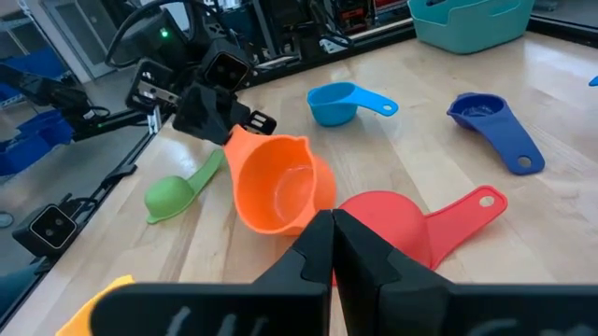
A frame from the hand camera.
The distance separating the orange cup at x=283, y=177 from the fingertips is 17.8 cm.
Relative to the end effector, the blue measuring cup at x=331, y=112 falls on the right.
The camera sees the blue measuring cup at x=331, y=112 at a depth of 40.5 cm.
